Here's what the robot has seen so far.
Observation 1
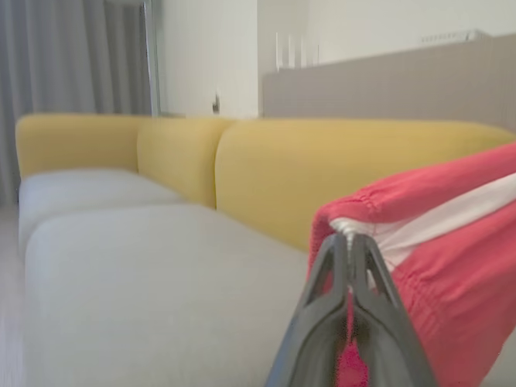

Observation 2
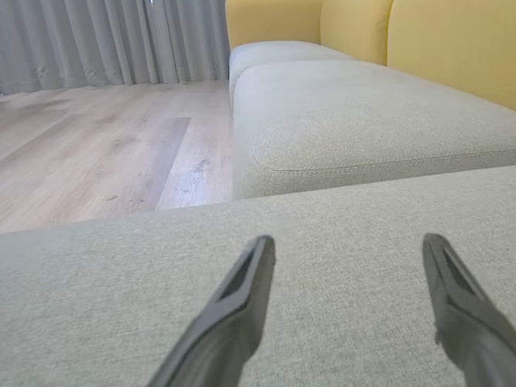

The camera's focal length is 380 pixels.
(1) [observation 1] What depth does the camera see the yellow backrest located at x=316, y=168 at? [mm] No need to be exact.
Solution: 974 mm
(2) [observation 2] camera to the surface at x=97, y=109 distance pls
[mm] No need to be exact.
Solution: 2678 mm
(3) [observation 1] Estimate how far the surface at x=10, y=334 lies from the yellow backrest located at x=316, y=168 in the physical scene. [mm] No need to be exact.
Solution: 1098 mm
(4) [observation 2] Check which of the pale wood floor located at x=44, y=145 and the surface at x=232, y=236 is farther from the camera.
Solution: the pale wood floor located at x=44, y=145
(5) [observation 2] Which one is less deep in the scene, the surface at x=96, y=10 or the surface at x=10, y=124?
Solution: the surface at x=10, y=124
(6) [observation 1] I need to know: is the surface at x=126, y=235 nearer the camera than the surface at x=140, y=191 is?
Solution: yes
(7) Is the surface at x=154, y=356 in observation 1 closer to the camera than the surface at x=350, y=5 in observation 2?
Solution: yes
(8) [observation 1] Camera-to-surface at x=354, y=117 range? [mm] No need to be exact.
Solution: 1290 mm
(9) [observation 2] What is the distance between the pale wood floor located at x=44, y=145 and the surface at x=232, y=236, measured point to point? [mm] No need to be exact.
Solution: 1967 mm
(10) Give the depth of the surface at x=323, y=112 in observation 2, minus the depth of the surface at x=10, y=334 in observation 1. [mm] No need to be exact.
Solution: -663 mm
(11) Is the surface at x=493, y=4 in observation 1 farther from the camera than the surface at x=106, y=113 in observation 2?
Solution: no
